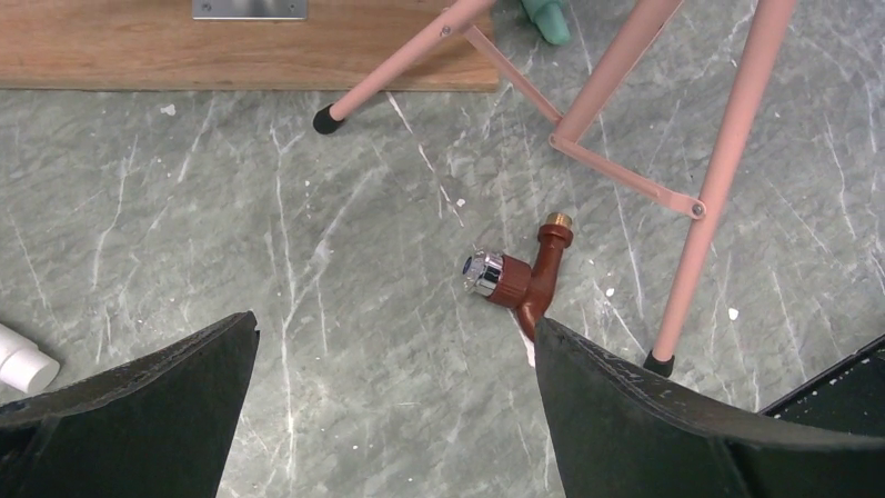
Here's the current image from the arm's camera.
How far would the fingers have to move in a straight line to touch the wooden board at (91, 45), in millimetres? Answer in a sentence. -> It measures 422 millimeters.
